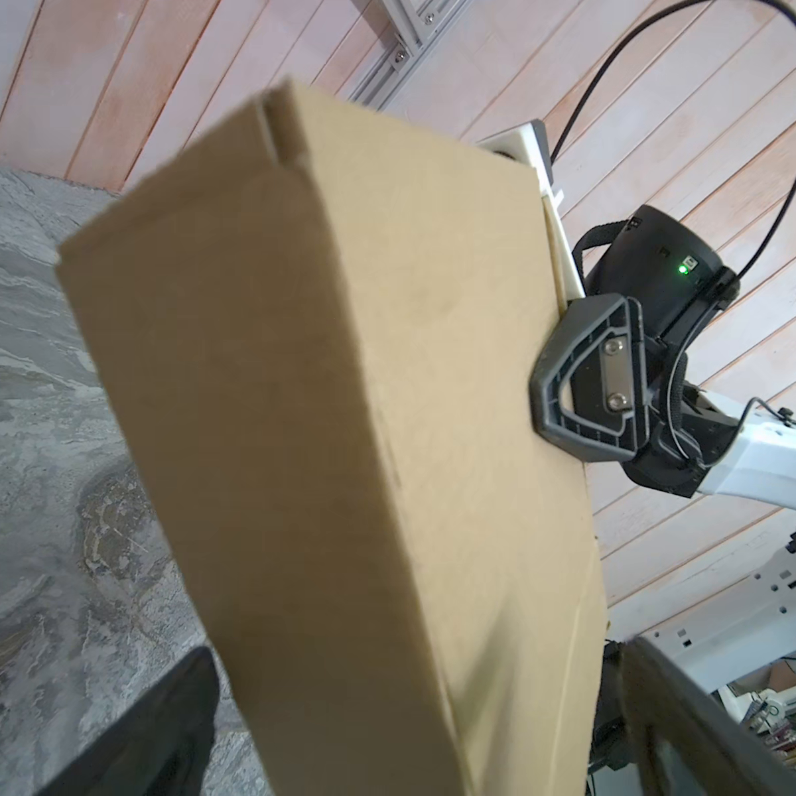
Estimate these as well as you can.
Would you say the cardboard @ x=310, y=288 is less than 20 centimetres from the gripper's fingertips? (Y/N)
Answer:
Y
